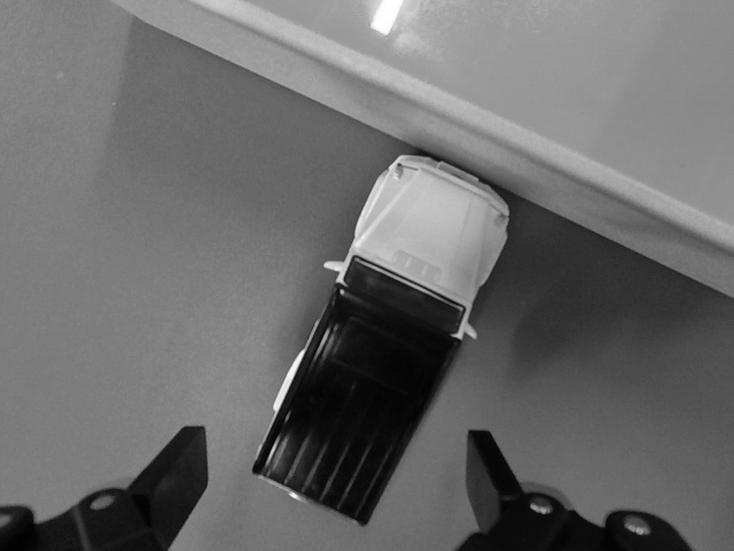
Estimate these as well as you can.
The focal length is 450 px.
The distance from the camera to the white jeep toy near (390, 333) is 13.7 centimeters.
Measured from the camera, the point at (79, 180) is 19.0 centimeters away.
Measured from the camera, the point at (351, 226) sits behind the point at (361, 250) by 3.4 centimeters.
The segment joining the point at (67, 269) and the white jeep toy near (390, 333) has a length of 15.4 centimeters.
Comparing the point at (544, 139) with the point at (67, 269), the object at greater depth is the point at (67, 269).
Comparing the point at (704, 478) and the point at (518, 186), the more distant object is the point at (704, 478).
